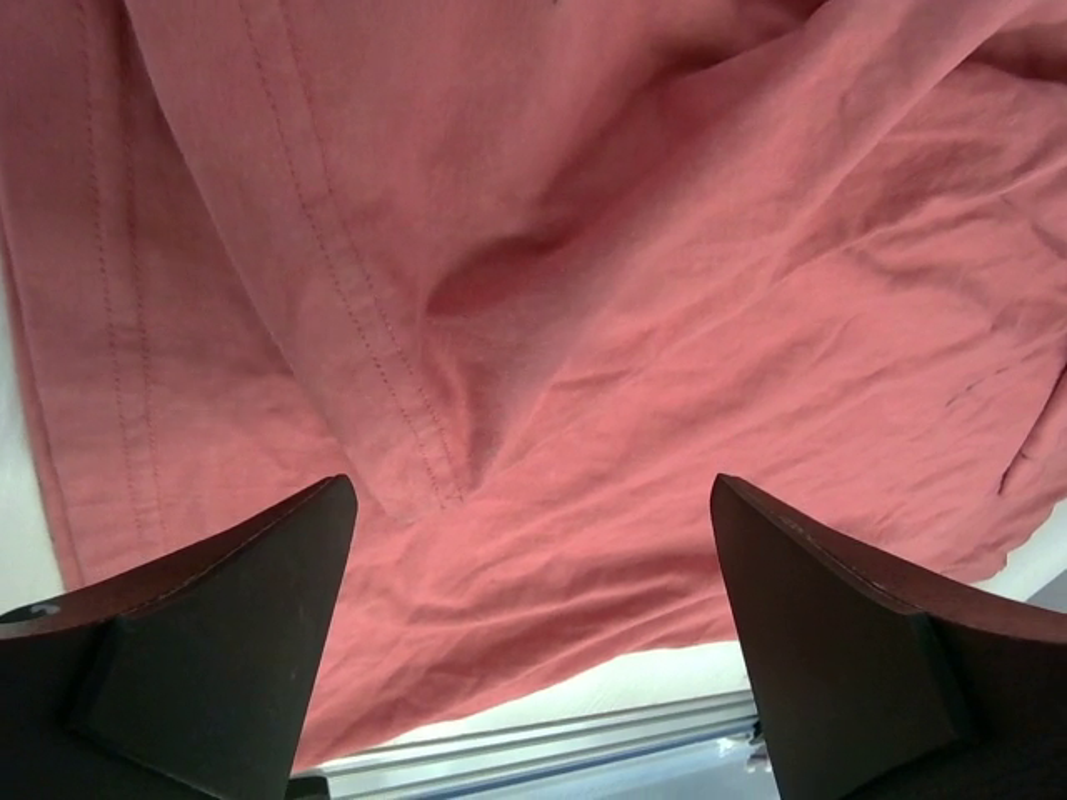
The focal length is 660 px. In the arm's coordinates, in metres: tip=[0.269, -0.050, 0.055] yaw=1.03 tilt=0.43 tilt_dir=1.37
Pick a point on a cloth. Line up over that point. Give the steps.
Cloth: pixel (536, 265)
Going straight down, the gripper lands at: (476, 387)
Gap right in the image ≈ 0.016 m
Gap up in the image ≈ 0.035 m
Image right, in the arm's axes = (cos(yaw), sin(yaw)) = (cos(1.03), sin(1.03)) = (0.515, 0.857)
Image up, in the arm's axes = (-sin(yaw), cos(yaw)) = (-0.857, 0.515)
Move = gap right * image right + gap up * image up = 0.016 * (0.515, 0.857) + 0.035 * (-0.857, 0.515) = (-0.022, 0.032) m
Goal = tip + move = (0.269, -0.050) + (-0.022, 0.032) = (0.247, -0.018) m
Length of the move = sqrt((-0.022)^2 + 0.032^2) = 0.039 m
Lined up to begin with (within 0.02 m)? 0.039 >= 0.02, so no
